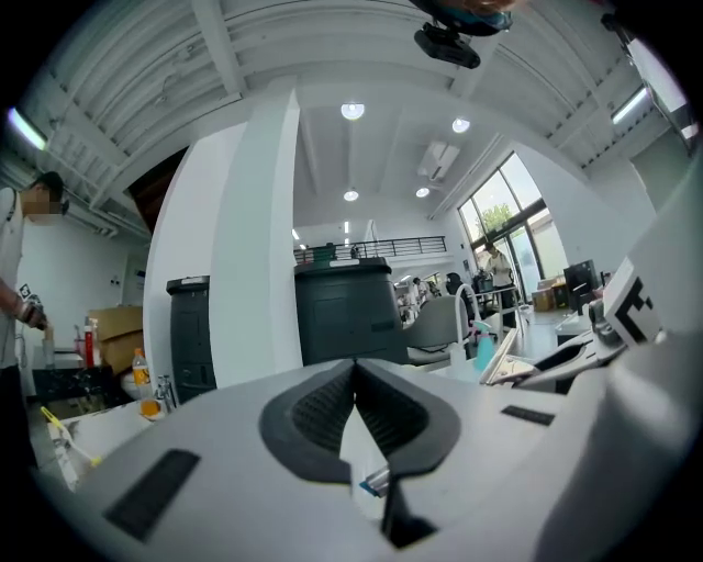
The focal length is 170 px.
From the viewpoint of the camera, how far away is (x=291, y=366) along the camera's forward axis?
0.47 meters

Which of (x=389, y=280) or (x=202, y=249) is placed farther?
(x=202, y=249)

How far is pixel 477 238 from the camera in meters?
5.34

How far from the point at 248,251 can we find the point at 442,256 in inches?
281.60

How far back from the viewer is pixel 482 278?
2559 mm

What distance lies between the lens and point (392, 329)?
0.73 meters

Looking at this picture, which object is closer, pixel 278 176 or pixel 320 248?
pixel 278 176

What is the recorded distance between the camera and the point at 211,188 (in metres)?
1.09

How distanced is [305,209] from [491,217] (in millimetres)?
6830

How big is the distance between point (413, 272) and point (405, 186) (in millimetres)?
3456

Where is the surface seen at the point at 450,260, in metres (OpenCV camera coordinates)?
(4.066, -0.792, 6.235)

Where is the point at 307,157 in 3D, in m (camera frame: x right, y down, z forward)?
(-1.425, -3.859, 4.424)

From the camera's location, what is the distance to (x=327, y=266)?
2.243 feet

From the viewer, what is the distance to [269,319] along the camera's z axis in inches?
15.59

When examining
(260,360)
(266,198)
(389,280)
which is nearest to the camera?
(260,360)

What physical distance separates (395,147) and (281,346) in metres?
5.90

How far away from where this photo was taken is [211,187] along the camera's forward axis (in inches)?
42.81

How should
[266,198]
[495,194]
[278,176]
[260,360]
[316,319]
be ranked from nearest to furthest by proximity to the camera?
[260,360] → [266,198] → [278,176] → [316,319] → [495,194]

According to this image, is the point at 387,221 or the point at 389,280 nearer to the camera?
the point at 389,280

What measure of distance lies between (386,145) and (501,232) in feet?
15.07

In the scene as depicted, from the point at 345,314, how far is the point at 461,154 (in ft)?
21.83

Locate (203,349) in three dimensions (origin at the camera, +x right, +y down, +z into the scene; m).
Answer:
(-0.705, 0.333, 0.595)

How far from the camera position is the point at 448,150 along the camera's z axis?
3.92 m
